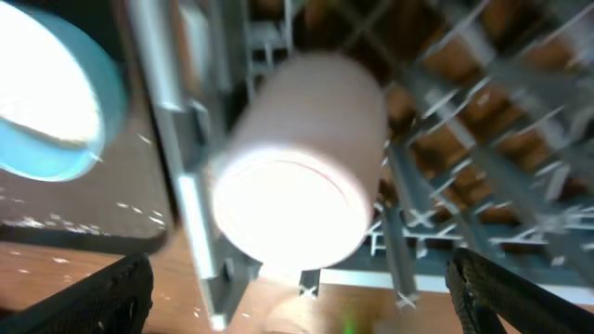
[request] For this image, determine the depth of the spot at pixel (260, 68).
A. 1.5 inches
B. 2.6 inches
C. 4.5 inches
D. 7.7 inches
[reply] D
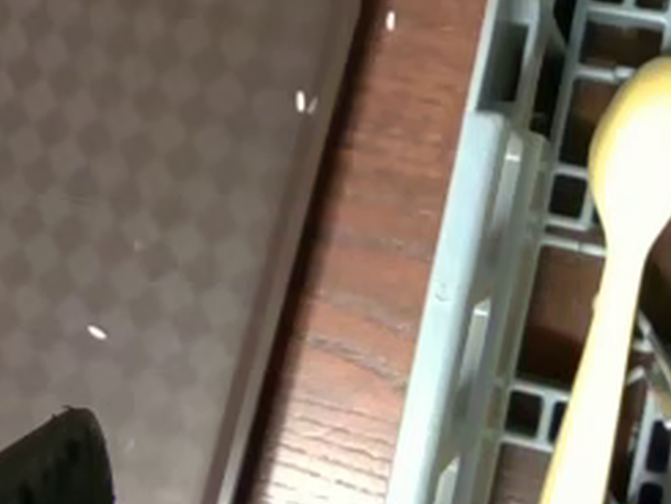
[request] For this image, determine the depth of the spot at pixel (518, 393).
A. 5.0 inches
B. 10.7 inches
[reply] B
